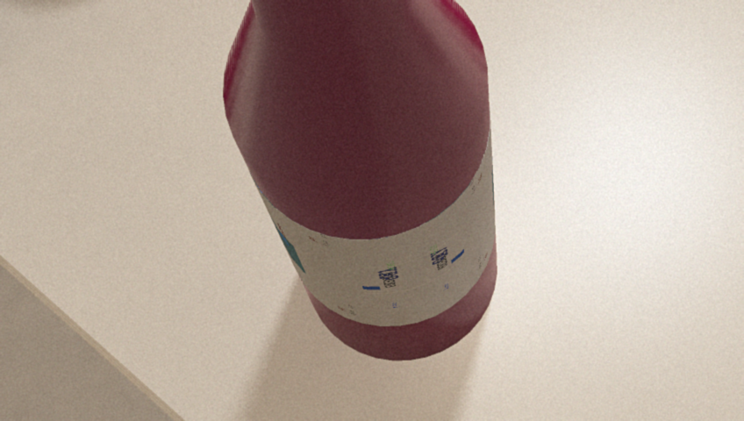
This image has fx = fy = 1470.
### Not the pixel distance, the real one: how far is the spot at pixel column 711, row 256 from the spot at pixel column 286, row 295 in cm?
13.2

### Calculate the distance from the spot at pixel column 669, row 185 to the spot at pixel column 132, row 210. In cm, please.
17.2

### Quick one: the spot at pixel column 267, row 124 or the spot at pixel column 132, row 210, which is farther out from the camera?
spot at pixel column 132, row 210

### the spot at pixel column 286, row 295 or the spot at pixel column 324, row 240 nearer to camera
spot at pixel column 324, row 240

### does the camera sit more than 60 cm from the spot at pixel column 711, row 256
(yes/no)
no

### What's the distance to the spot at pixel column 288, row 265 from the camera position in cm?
46.3

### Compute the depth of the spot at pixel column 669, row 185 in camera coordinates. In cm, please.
46.0

